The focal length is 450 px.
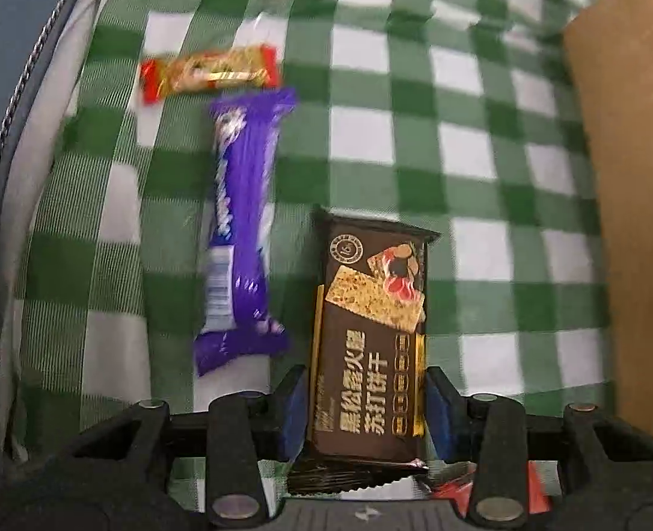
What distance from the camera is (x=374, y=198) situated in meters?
0.21

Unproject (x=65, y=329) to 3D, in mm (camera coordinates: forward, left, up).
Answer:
(150, 101, -24)

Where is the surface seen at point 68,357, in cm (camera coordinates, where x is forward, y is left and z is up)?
(14.8, 9.9, -3.4)

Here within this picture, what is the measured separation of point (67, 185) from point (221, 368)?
98mm

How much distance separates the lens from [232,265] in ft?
0.54

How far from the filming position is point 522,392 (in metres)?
0.20

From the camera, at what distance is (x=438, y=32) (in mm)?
253

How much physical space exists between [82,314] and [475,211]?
19.1 centimetres

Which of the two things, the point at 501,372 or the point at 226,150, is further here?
the point at 501,372

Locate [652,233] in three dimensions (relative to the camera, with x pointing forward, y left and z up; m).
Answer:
(0.200, -0.179, 0.018)

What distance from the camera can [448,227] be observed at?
21.6 cm

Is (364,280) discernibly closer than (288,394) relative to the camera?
No

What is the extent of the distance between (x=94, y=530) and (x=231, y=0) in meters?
0.26

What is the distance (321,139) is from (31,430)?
184mm

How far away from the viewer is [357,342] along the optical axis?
0.15 metres

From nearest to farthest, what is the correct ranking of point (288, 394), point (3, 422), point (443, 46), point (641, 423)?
point (288, 394)
point (3, 422)
point (641, 423)
point (443, 46)

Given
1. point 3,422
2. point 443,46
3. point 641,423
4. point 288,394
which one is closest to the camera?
point 288,394

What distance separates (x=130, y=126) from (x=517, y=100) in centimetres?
22.6

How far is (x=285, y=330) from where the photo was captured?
186mm

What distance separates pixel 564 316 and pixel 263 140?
0.589 feet

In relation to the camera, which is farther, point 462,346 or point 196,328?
point 462,346

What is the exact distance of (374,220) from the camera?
0.17m

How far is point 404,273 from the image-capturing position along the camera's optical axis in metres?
0.17
